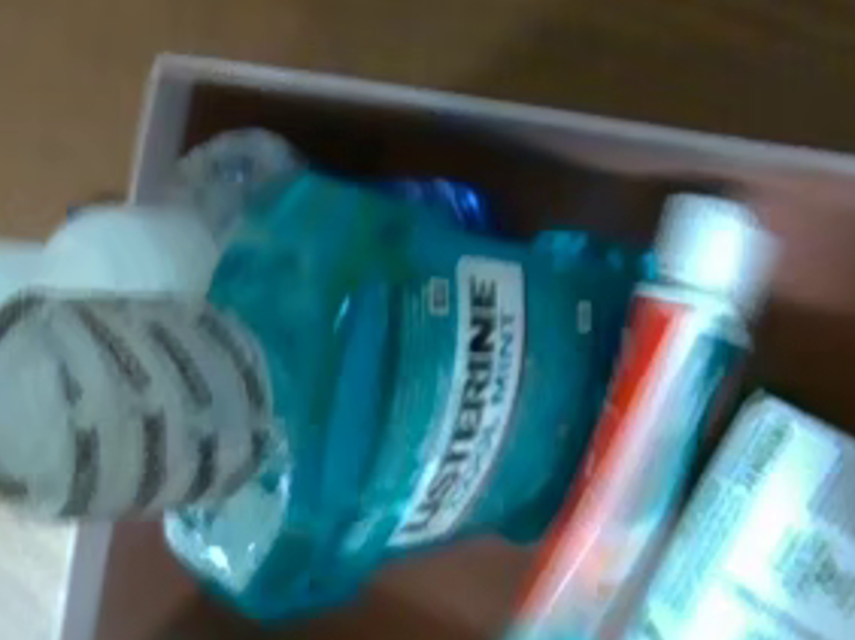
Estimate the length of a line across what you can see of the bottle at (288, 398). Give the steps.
Actual size ≈ 7.9 cm
Edges: (240, 607), (339, 182)
Size in the image = √((339 − 240)² + (607 − 182)²) = 436 px
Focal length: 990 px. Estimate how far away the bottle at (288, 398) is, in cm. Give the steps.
Depth = focal length × actual size ÷ size in the image = 990 × 7.9 ÷ 436 = 17.9 cm
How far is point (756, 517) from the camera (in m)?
0.21
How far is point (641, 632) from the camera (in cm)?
23.1
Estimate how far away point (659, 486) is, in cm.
22.0
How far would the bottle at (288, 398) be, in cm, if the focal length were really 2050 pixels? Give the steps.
Depth = focal length × actual size ÷ size in the image = 2050 × 7.9 ÷ 436 = 37.1 cm
